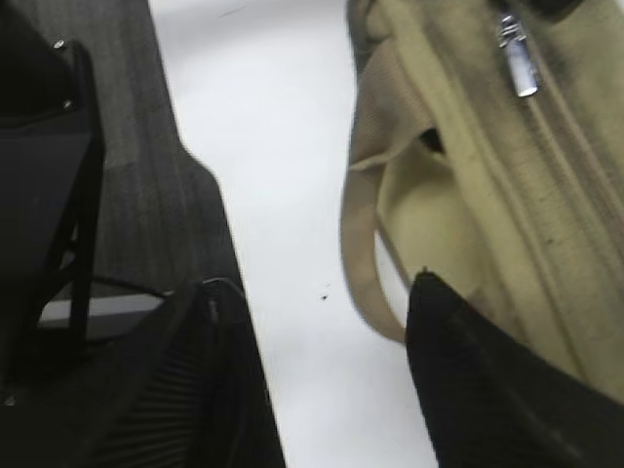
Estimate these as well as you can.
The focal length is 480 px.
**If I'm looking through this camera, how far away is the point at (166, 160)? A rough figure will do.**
1460 mm

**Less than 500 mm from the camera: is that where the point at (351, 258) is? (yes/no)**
Yes

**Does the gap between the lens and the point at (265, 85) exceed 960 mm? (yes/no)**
No

